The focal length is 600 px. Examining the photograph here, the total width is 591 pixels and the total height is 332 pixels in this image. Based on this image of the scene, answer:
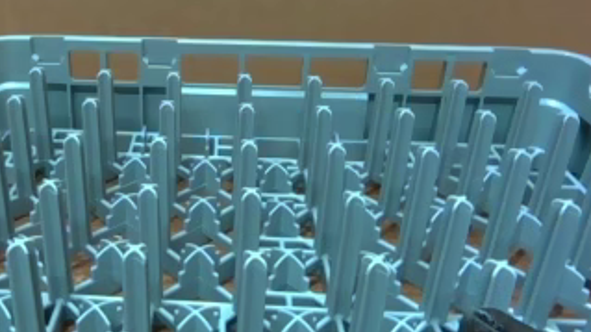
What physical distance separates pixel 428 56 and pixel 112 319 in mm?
317

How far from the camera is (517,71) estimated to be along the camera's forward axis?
20.27 inches

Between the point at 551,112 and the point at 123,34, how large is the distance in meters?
0.385

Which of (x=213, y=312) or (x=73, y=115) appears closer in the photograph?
(x=213, y=312)

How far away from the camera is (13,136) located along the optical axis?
0.443 m

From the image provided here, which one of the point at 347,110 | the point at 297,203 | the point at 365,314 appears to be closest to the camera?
the point at 365,314

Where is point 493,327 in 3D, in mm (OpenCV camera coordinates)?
(27, 23, 95)

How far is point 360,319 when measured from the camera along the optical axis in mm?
286

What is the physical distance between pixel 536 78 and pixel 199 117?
0.271 metres

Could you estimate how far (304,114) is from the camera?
1.679 feet

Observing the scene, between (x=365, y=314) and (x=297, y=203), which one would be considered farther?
(x=297, y=203)

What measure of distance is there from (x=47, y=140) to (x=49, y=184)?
16.5cm

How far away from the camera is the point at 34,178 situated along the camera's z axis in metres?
0.445

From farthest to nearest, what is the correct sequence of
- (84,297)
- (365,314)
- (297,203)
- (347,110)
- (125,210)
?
1. (347,110)
2. (297,203)
3. (125,210)
4. (84,297)
5. (365,314)

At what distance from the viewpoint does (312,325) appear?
1.158ft

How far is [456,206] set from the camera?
342 millimetres

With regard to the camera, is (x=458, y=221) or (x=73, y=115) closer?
(x=458, y=221)

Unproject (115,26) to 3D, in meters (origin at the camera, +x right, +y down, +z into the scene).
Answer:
(-0.179, -0.139, 0.575)

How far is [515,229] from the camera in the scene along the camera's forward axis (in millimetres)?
442

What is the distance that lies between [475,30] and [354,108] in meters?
0.171

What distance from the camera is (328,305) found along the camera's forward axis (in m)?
0.362

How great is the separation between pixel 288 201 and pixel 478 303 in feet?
0.477

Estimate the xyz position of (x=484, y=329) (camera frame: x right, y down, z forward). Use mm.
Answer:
(26, 23, 96)
